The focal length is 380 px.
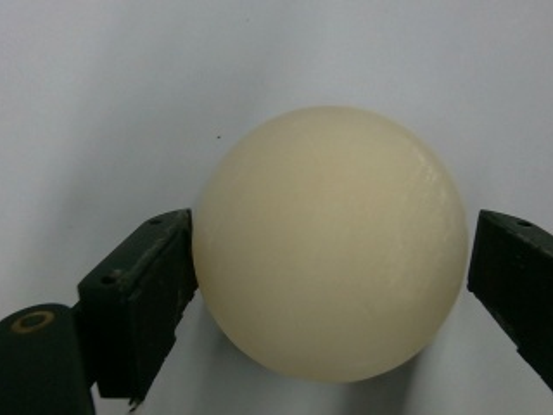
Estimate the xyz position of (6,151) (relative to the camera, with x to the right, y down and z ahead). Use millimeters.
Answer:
(-88, -18, 128)

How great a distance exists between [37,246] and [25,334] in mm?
73

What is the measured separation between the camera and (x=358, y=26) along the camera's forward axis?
0.424ft

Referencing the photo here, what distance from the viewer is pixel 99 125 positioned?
128 millimetres

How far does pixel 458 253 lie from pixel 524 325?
0.81 inches

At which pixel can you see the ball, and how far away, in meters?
(330, 242), 0.075 meters

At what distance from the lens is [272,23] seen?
5.14 inches

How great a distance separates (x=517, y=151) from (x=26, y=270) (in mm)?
165

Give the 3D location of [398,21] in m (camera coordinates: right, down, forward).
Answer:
(0.043, -0.065, 0.129)

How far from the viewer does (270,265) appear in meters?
0.090

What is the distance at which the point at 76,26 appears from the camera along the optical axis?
133 mm

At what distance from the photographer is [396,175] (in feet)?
0.253

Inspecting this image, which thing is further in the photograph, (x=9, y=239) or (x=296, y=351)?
(x=9, y=239)

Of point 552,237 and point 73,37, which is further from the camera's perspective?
point 73,37

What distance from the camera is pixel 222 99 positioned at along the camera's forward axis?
0.128 metres

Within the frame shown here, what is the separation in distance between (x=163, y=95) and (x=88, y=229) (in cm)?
5.0

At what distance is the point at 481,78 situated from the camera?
12.5 cm
